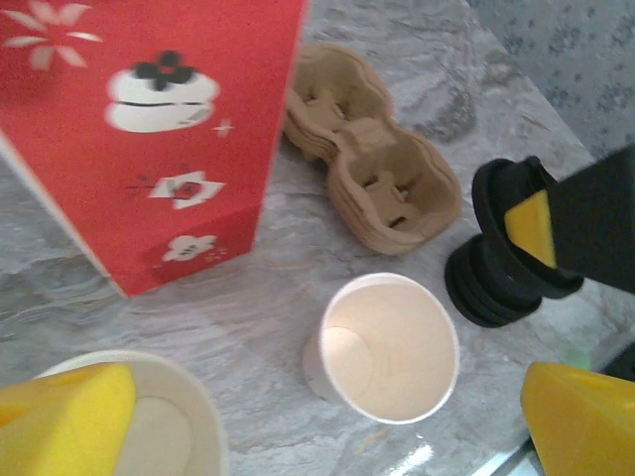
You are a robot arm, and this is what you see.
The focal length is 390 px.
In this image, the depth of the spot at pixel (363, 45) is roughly 50.1 cm.
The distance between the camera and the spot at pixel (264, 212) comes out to 36.6 cm.
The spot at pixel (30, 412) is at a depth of 6.7 cm.
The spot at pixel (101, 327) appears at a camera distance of 29.0 cm.
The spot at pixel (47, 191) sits 15.9 cm from the camera.
